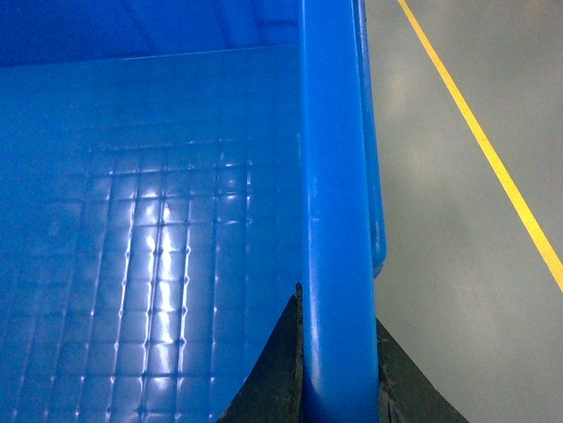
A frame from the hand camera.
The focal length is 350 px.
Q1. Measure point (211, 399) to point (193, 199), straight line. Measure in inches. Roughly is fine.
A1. 5 in

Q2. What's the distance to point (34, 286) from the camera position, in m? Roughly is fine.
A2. 0.25 m

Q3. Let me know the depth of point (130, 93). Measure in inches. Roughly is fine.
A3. 11 in

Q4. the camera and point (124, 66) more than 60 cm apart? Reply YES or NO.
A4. NO

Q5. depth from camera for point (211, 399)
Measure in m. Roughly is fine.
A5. 0.22 m

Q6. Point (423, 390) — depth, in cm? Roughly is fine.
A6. 6 cm

